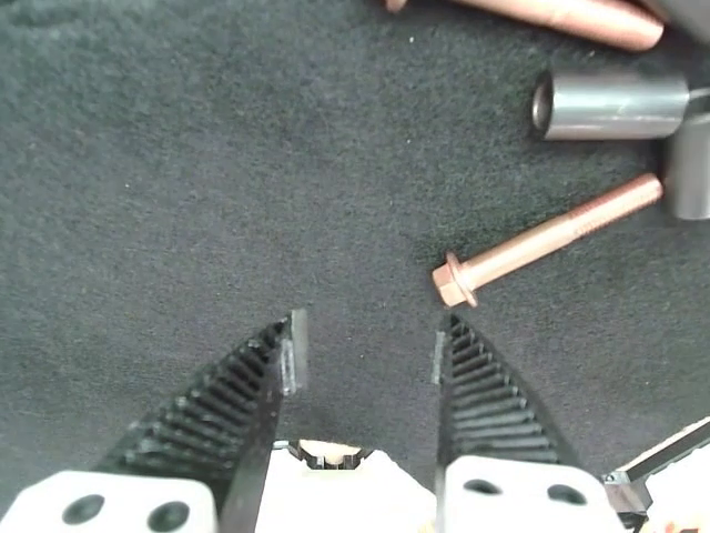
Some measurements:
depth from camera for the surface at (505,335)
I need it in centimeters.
19
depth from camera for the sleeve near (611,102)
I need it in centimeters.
12
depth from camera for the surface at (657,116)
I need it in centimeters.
13
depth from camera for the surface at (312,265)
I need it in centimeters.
17
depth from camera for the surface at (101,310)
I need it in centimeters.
19
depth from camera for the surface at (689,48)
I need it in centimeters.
12
